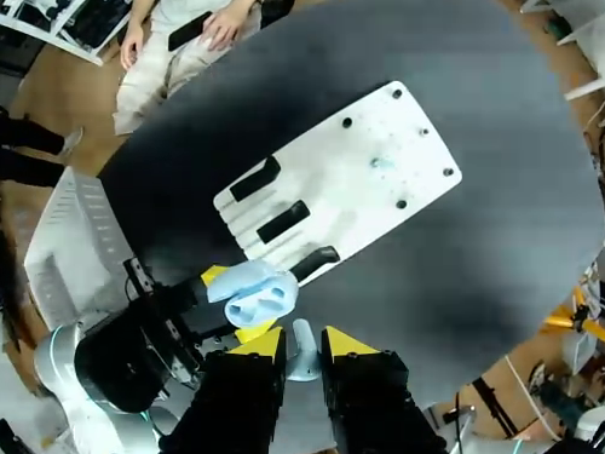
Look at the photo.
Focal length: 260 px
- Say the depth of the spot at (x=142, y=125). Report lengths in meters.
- Roughly 0.336 m.
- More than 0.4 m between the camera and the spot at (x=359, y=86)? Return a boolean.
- False
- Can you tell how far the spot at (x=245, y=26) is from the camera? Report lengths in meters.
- Roughly 0.515 m.
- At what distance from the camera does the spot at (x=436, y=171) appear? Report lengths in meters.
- Roughly 0.292 m.
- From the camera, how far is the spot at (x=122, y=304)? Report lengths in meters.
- Roughly 0.293 m.
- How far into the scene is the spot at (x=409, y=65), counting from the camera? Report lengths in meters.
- Roughly 0.288 m.
